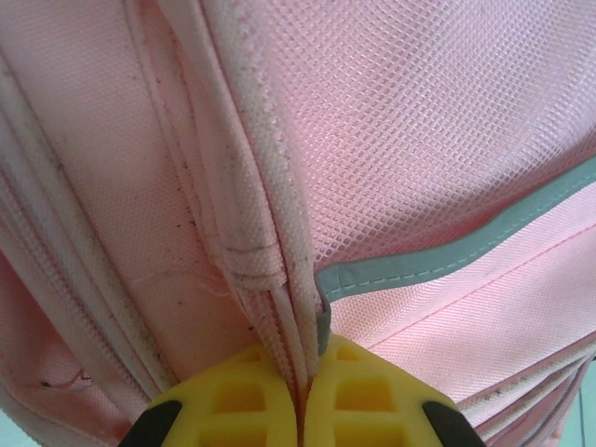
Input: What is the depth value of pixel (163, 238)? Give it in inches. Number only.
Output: 3.2
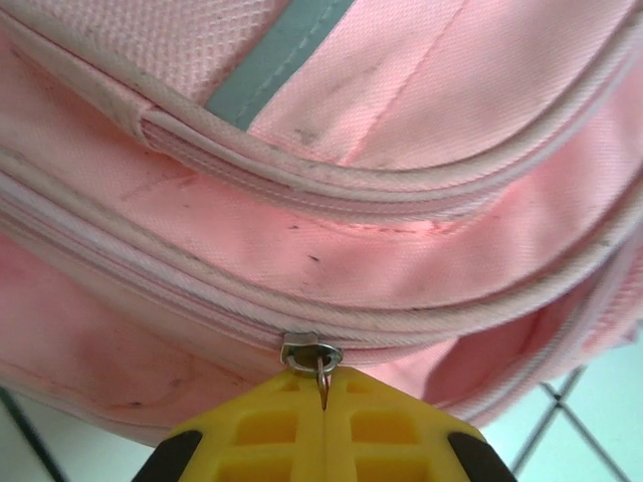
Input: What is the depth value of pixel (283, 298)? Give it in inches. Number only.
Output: 3.5
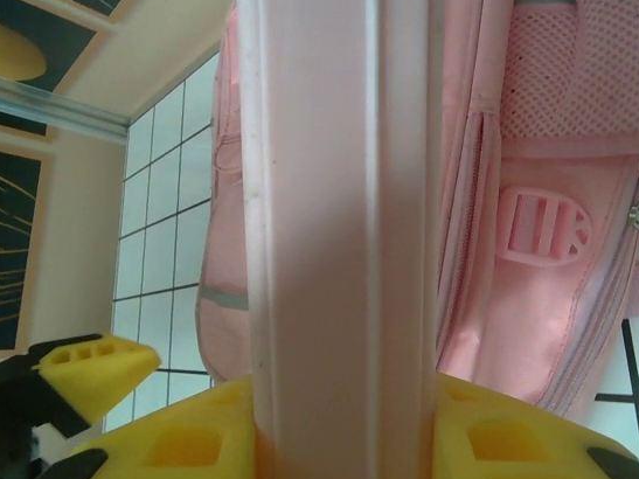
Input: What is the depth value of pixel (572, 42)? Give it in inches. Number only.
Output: 8.0
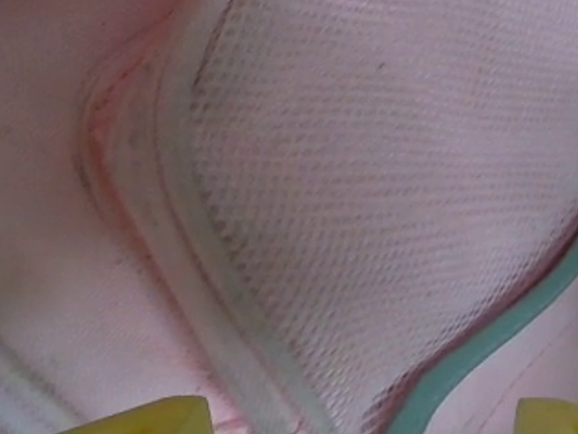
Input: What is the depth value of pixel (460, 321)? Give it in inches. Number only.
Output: 5.2
